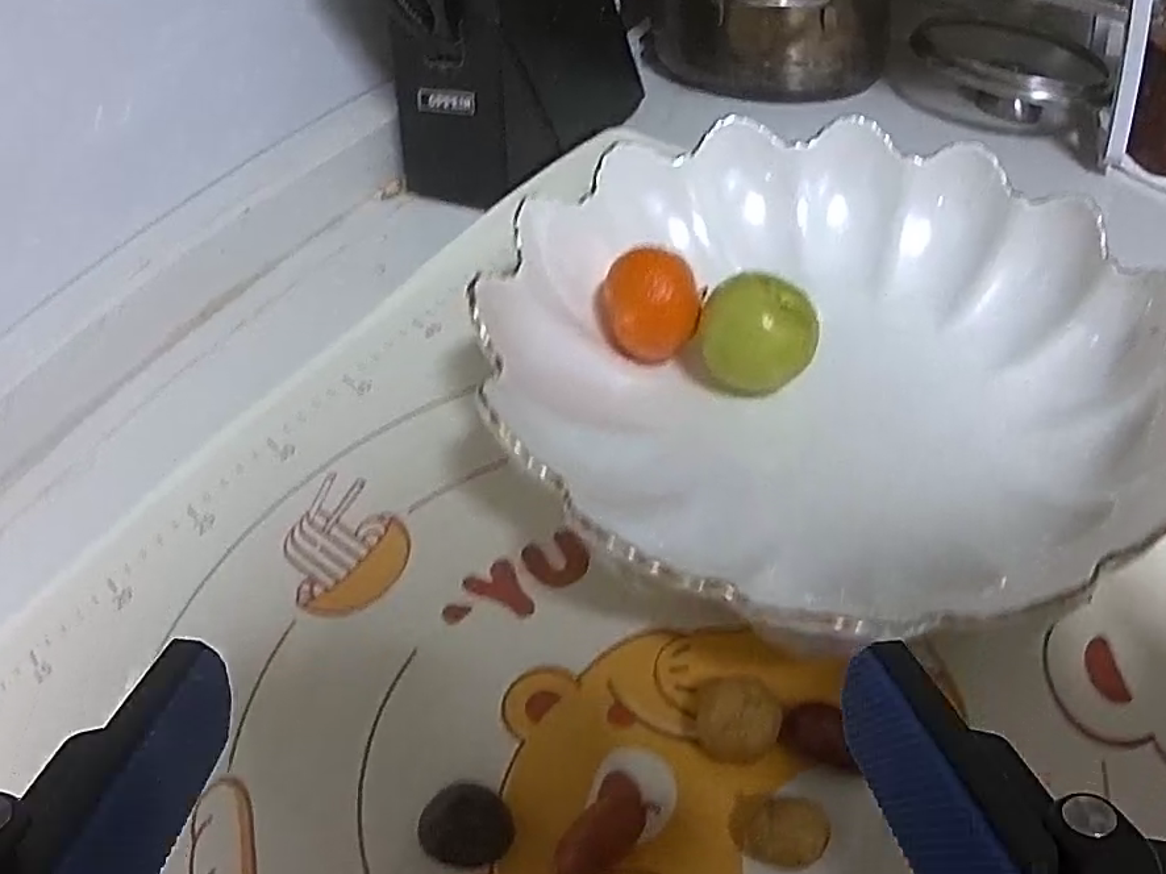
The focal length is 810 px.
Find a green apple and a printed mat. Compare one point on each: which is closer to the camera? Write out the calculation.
Green apple: pixel (756, 333), depth ≈ 30.2 cm
Printed mat: pixel (44, 714), depth ≈ 26.7 cm
Comparison: 26.7 < 30.2
Closer to the camera: printed mat
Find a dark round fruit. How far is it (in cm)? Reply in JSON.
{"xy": [463, 823], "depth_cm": 20.8}
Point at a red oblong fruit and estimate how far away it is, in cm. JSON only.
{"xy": [603, 832], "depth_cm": 20.6}
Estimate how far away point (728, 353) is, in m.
0.308
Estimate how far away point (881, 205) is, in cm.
36.5
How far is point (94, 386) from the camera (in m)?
0.395
